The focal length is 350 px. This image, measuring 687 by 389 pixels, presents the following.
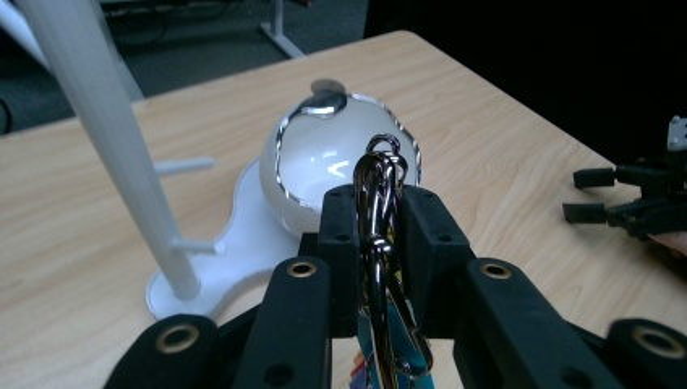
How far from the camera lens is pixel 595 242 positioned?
1.275 feet

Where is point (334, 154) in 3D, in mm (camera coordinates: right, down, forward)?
(-9, -40, 355)

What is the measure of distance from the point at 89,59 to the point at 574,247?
0.44 metres

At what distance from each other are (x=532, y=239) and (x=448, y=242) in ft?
1.16

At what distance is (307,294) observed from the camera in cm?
6.4

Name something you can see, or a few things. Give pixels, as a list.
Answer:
- keyring (381, 243)

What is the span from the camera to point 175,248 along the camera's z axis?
0.707 feet

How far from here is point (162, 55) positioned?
5.180 ft

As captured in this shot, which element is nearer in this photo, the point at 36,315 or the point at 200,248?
the point at 200,248

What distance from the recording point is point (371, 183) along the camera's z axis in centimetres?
11.0

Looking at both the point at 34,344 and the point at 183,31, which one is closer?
the point at 34,344

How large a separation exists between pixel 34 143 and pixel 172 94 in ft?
0.49

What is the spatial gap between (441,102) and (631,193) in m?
0.27

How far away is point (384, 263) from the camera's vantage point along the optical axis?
0.09m

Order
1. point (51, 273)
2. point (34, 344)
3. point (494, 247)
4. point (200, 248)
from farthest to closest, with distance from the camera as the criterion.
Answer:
1. point (494, 247)
2. point (51, 273)
3. point (34, 344)
4. point (200, 248)

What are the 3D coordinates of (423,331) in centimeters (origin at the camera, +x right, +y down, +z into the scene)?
(1.9, 3.2, 8.2)

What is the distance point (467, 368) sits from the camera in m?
0.07

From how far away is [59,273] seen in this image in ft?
0.91
